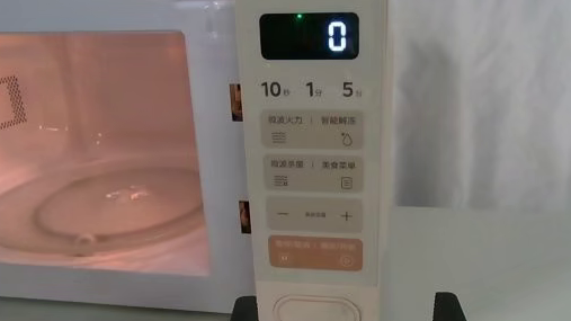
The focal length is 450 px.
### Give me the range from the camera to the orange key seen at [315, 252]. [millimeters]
280 mm

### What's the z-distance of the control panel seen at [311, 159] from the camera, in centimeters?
26.0 cm

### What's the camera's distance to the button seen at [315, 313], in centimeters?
29.5 cm

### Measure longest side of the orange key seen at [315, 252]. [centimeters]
5.9 cm

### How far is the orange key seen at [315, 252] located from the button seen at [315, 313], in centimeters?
4.7 cm

